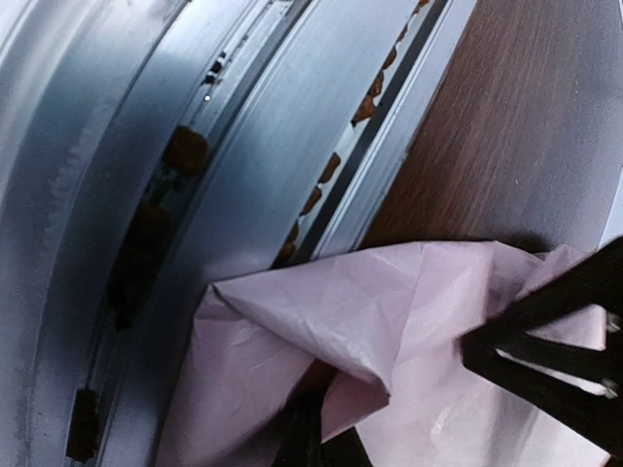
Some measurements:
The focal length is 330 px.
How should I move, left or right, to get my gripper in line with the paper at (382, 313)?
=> right
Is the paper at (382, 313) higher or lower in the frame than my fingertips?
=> higher
